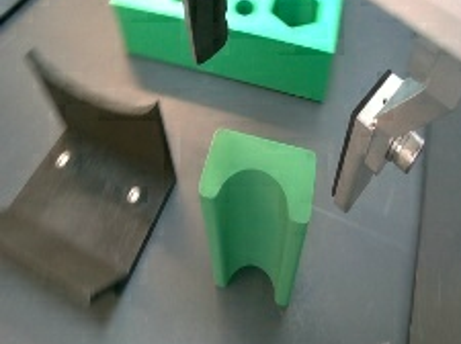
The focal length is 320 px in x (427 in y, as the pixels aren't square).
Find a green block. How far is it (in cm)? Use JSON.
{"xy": [255, 193], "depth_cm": 18.7}
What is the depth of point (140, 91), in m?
0.340
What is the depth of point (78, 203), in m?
0.270
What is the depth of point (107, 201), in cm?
27.1
